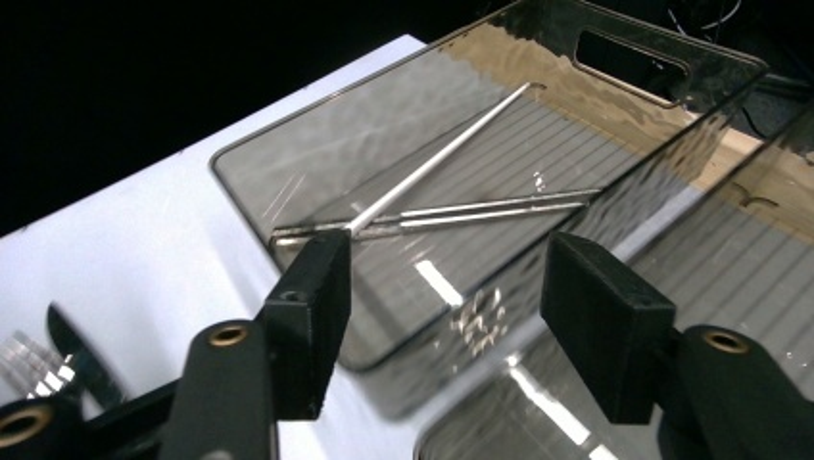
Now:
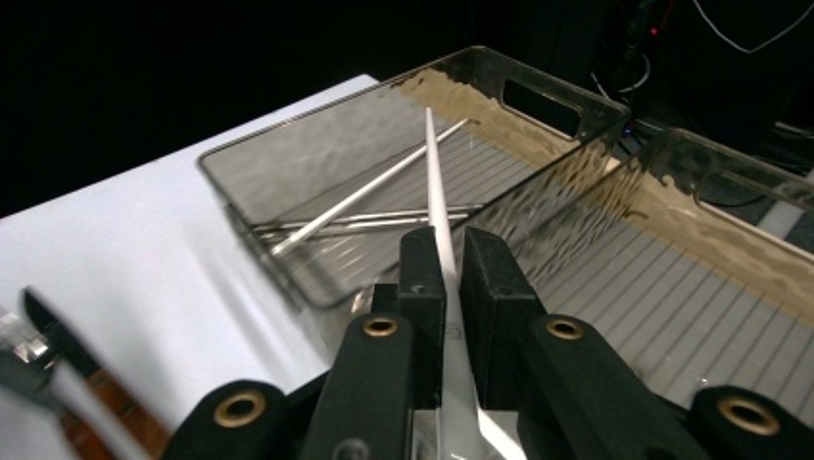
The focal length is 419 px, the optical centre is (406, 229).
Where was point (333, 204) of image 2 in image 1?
[375, 197]
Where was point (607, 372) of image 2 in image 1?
on the gripper
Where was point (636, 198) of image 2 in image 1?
[764, 181]
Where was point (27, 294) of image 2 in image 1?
[51, 311]
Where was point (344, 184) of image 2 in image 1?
[386, 172]
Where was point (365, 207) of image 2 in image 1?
[413, 200]
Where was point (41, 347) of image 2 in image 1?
[67, 375]
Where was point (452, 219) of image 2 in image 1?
[517, 213]
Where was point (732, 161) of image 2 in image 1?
out of view
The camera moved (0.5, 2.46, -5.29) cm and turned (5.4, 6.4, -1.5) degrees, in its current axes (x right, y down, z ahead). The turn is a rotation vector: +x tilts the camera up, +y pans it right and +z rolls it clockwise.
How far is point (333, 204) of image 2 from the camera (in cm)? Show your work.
In image 1: (375, 197)
Lens distortion: small
Without the rotation = (375, 197) rotated by (-5.4, -6.4, 1.5) degrees = (328, 235)
Parallax in y = 235 − 204 = 31 px
Pixels from centre = 235 − 229 = 6 px
Depth = (focal length × move down − pixels from centre × move ahead) / parallax = (419 × 2.46 − 6 × (-5.29)) / 31 = (1030.74 − (-31.74)) / 31 = 1062.48 / 31 = 34.3 cm
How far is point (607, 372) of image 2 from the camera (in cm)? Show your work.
In image 1: it moves with the camera, so can't triangulate
Estimated depth ≈ 5.7 cm
